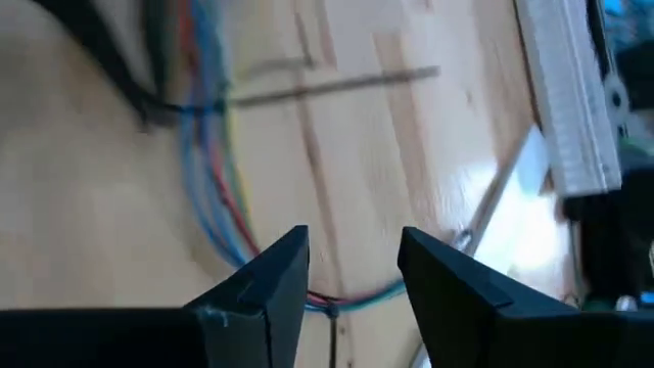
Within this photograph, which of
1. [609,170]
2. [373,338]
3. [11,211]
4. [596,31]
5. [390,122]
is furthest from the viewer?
[596,31]

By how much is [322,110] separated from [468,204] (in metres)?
0.178

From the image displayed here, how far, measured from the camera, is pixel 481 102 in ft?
1.156

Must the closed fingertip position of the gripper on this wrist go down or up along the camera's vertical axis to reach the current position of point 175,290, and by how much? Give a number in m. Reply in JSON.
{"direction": "down", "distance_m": 0.043}

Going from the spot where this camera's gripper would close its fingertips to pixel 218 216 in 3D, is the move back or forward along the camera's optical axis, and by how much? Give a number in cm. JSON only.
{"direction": "forward", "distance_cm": 10.0}

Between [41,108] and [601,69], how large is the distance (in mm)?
590

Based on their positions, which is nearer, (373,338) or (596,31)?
(373,338)

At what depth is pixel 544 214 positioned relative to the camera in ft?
1.288

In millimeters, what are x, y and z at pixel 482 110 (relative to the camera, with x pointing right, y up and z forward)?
(165, 80, 352)

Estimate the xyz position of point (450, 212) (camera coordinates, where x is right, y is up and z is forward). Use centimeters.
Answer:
(11.6, -2.5, 31.3)

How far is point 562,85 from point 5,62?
1.554ft

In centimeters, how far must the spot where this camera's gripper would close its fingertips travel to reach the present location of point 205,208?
13.0

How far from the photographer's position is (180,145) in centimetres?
20.2

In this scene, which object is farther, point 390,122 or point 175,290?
point 390,122

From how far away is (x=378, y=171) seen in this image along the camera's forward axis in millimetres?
275

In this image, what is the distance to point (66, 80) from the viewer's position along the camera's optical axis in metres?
0.176

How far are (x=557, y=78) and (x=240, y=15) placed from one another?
350 millimetres

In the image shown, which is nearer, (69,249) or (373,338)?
(69,249)

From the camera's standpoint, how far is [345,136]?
0.263 m

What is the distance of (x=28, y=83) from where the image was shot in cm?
16.8

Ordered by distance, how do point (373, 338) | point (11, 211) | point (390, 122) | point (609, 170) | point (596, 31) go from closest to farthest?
1. point (11, 211)
2. point (373, 338)
3. point (390, 122)
4. point (609, 170)
5. point (596, 31)

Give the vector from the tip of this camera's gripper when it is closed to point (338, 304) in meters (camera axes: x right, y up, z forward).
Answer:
(-0.002, -0.070, 0.137)

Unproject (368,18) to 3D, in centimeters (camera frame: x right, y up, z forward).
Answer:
(3.5, 14.4, 28.5)

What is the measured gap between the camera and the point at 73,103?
0.177 m

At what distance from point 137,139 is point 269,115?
0.276 ft

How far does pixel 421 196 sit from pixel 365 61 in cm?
12.7

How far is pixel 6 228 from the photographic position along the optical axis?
0.160 metres
